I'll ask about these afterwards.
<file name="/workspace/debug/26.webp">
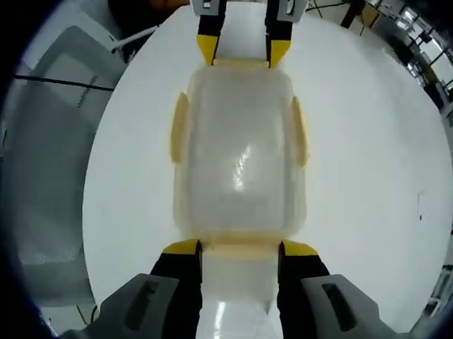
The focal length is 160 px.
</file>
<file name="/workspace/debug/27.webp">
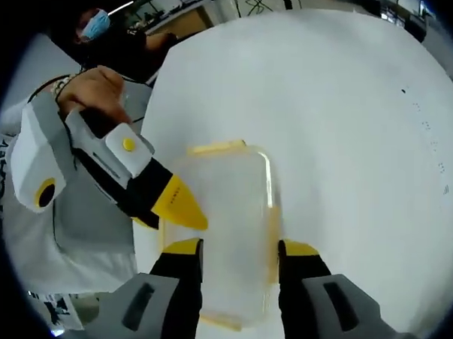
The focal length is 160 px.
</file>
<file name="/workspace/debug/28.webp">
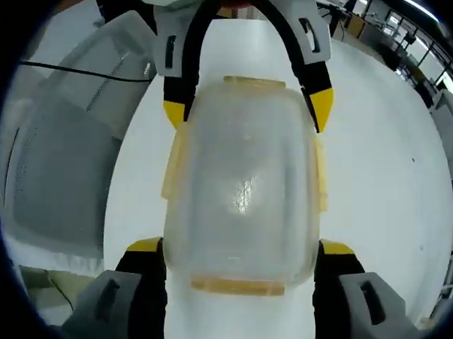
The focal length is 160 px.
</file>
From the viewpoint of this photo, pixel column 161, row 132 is 20.5 cm away.
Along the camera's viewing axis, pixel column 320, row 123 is 10.7 cm out.
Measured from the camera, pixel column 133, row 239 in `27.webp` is 25.9 cm away.
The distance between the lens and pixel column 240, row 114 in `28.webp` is 14.2 cm.
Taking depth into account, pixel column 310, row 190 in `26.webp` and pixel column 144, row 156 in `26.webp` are 17.9 cm apart.
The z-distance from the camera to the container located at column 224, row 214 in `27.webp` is 20.1 cm.
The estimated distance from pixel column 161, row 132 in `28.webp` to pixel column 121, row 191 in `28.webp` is 10.0 cm.
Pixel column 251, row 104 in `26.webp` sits 15.3 cm from the camera.
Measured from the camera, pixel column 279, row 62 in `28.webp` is 25.2 cm away.
